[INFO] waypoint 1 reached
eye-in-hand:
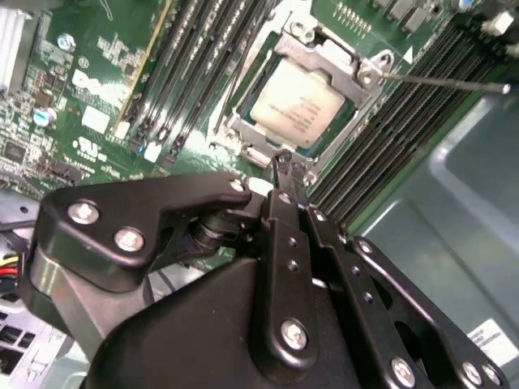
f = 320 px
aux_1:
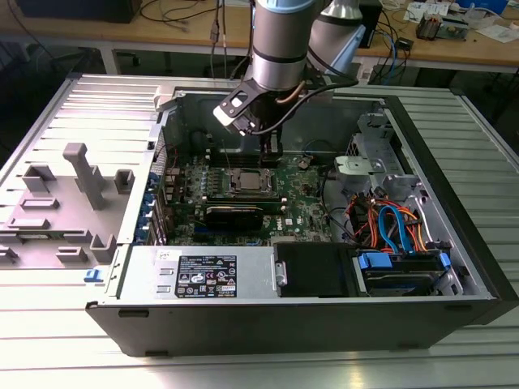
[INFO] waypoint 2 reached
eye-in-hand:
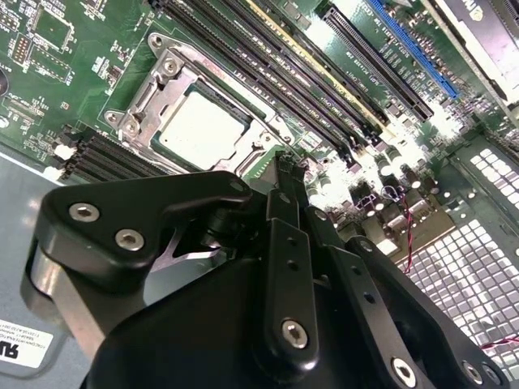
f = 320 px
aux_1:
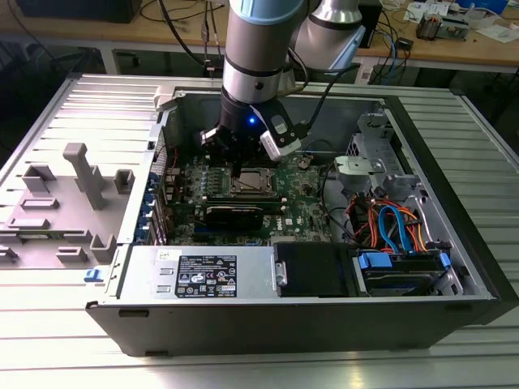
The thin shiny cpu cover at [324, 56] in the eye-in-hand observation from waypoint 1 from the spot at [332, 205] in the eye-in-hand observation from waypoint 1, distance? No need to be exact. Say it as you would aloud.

four inches

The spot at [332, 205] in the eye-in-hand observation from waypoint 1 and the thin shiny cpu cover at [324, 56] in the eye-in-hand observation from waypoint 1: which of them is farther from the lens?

the spot at [332, 205] in the eye-in-hand observation from waypoint 1

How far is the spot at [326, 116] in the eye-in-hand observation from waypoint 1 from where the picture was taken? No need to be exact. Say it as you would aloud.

seven inches

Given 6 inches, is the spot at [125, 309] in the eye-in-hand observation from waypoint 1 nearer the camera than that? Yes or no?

yes

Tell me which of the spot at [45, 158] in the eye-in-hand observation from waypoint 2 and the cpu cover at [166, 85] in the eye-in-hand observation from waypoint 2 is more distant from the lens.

the spot at [45, 158] in the eye-in-hand observation from waypoint 2

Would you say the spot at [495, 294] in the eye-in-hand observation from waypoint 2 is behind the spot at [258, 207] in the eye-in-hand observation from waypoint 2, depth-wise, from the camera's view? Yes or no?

yes

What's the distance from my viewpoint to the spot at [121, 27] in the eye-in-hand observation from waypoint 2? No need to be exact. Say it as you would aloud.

seven inches

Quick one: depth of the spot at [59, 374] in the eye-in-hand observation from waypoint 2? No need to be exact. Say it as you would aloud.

six inches

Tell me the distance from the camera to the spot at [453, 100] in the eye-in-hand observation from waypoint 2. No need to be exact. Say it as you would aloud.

eight inches

